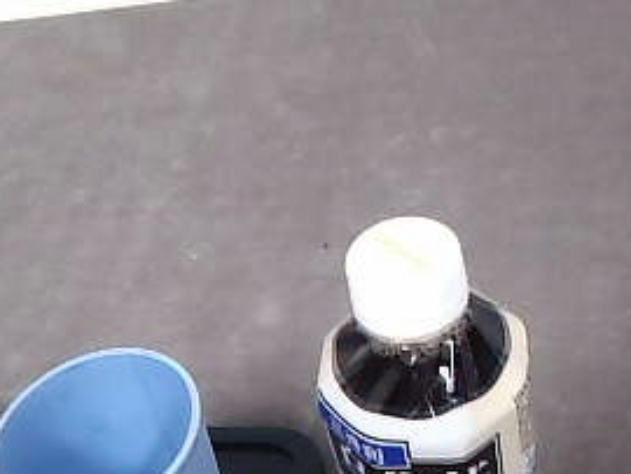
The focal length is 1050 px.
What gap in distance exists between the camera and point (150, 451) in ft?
1.417

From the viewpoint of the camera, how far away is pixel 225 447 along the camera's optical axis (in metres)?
0.495

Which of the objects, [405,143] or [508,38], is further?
[508,38]

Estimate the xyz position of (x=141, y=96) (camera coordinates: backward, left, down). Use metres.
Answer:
(-0.741, 0.121, -0.097)

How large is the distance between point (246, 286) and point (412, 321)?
1.040 feet

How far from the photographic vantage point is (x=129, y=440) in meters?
0.429

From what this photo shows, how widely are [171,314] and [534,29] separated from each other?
1.011 feet

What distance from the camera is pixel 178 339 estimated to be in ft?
1.833

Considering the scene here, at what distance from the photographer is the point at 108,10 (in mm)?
839

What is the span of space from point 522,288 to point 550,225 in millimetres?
48

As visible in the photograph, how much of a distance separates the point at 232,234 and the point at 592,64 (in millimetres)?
243

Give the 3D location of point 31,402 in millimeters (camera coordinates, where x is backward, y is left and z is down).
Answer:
(-401, 110, 64)

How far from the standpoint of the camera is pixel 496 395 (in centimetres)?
27.8

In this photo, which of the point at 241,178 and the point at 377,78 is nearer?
the point at 241,178

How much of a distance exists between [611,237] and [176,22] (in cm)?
39.5

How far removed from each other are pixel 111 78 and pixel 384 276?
0.540 meters

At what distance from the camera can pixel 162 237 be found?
62.6 cm

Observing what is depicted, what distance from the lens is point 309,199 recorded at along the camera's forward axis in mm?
623

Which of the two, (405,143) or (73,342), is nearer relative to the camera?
(73,342)

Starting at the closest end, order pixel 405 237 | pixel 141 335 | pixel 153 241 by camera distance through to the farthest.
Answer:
pixel 405 237
pixel 141 335
pixel 153 241

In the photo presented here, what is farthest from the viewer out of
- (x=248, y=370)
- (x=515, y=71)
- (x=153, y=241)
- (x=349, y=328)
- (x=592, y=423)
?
(x=515, y=71)

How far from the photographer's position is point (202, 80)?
741 mm

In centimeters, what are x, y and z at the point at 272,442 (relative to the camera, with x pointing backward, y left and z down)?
(-48.8, 2.0, 9.7)
